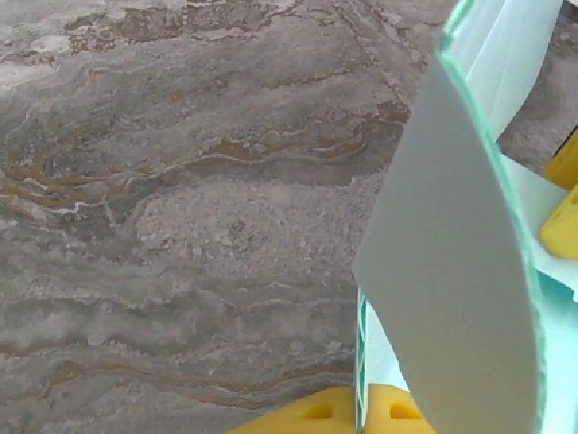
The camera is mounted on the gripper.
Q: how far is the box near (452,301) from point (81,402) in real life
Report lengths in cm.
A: 16.8 cm.
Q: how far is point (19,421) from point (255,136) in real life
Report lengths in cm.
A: 15.4 cm.
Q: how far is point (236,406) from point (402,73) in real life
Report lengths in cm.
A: 21.7 cm.
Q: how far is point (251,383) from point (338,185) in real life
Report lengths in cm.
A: 10.6 cm.
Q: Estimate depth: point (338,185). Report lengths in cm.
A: 26.1 cm.
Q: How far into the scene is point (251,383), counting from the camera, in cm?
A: 20.2 cm.
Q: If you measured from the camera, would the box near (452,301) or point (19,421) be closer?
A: The box near (452,301).
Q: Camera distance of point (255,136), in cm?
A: 26.7 cm.
